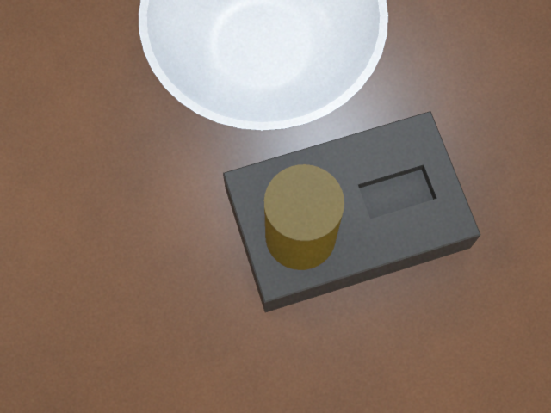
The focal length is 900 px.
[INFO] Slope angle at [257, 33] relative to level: 0 deg
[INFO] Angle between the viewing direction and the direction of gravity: 18 deg
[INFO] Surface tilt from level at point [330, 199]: 0 deg
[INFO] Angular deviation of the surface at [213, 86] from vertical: 59 deg
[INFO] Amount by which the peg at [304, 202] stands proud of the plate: 3.8 cm
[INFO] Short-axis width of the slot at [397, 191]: 1.4 cm
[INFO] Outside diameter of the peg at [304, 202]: 2.5 cm
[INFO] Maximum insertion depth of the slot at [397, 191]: 0.5 cm
